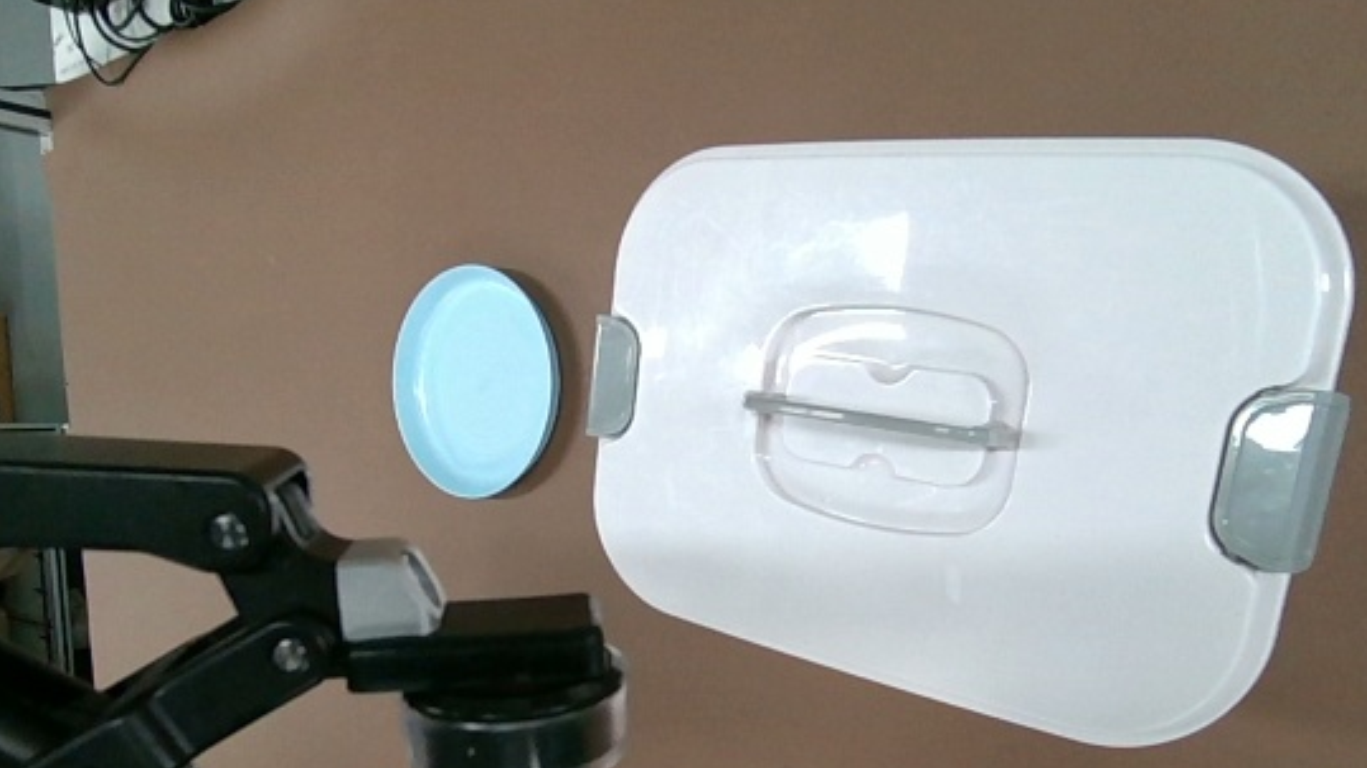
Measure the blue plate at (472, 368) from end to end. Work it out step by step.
Actual span: about 18.1 cm
Endpoints: (476, 267), (476, 498)
Span in pixels = 498 - 267 = 231 px
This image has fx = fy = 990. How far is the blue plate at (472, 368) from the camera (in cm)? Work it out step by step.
Distance from the camera = focal length * actual span / span in pixels = 990 * 18.1 / 231 = 77.6 cm
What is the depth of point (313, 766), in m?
0.98
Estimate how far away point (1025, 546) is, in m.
0.40
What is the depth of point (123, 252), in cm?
112.1
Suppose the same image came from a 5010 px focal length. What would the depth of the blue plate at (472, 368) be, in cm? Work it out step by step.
Distance from the camera = focal length * actual span / span in pixels = 5010 * 18.1 / 231 = 392.6 cm
